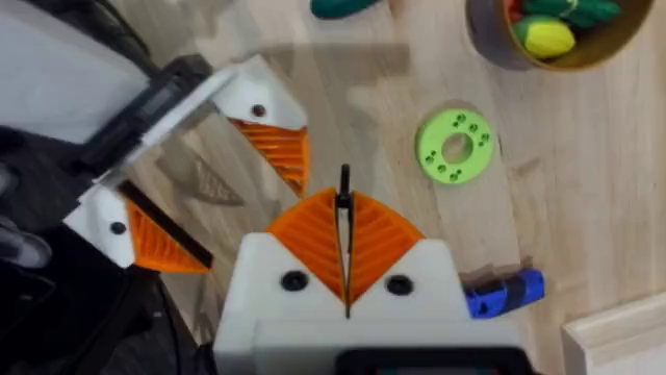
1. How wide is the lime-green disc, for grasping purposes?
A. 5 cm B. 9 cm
B. 9 cm
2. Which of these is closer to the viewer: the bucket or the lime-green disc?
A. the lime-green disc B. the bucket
B. the bucket
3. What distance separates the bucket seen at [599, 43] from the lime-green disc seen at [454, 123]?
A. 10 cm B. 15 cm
B. 15 cm
